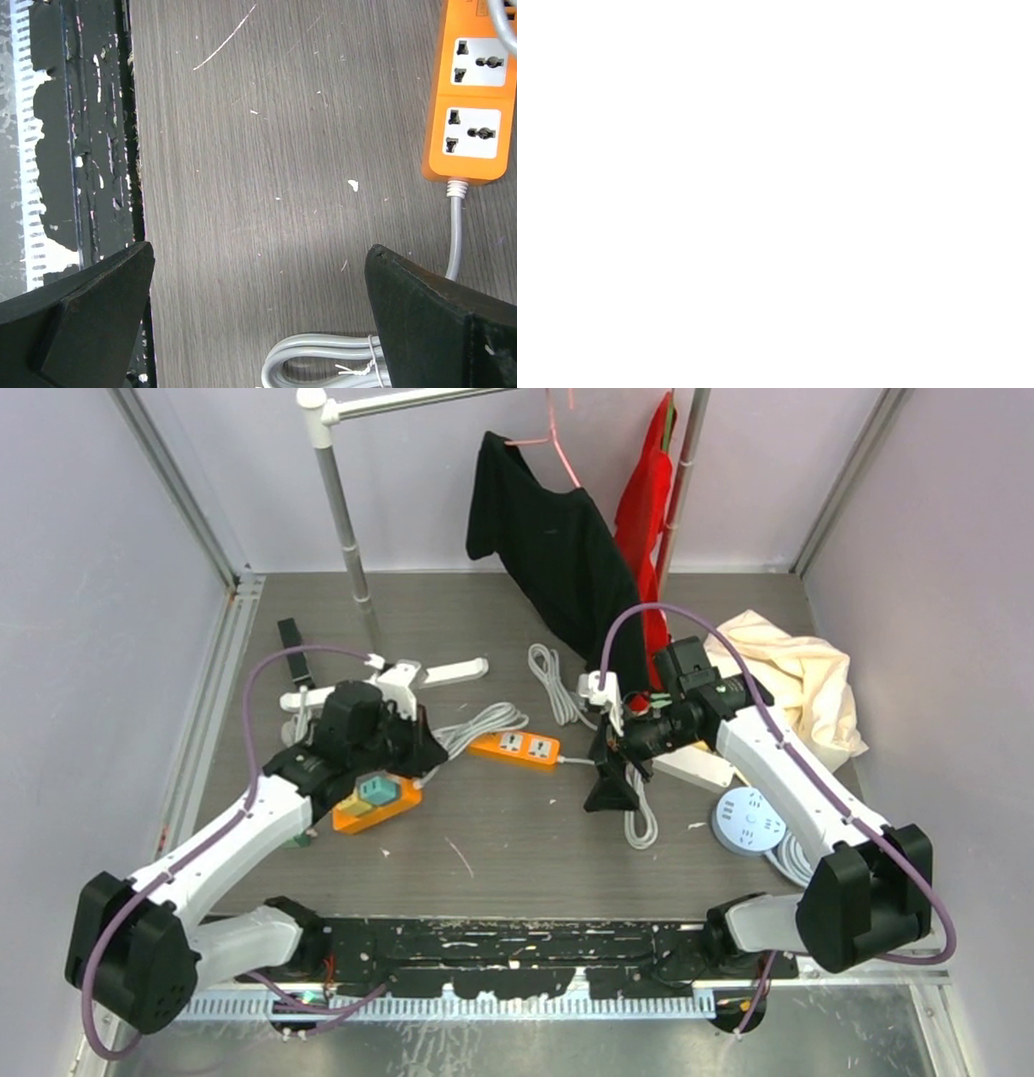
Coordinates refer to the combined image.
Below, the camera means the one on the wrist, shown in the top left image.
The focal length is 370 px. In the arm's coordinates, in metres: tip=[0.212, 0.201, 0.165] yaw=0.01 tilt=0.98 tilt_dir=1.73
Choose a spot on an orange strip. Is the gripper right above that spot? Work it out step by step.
Orange strip: at (475, 111)
Spot straight below the gripper: (299, 246)
Offset right in the picture ≈ 0.125 m
Offset up in the picture ≈ 0.092 m
Picture right, in the arm's axes = (cos(yaw), sin(yaw)) = (cos(0.01), sin(0.01)) = (1.000, 0.010)
Picture up, in the arm's axes = (-sin(yaw), cos(yaw)) = (-0.010, 1.000)
Move = offset right * picture right + offset up * picture up = 0.125 * (1.000, 0.010) + 0.092 * (-0.010, 1.000) = (0.124, 0.093) m
Target = tip + move = (0.212, 0.201) + (0.124, 0.093) = (0.336, 0.294) m
Distance to move = sqrt(0.124^2 + 0.093^2) = 0.155 m
Lined up (within 0.02 m)? 0.155 >= 0.02, so no
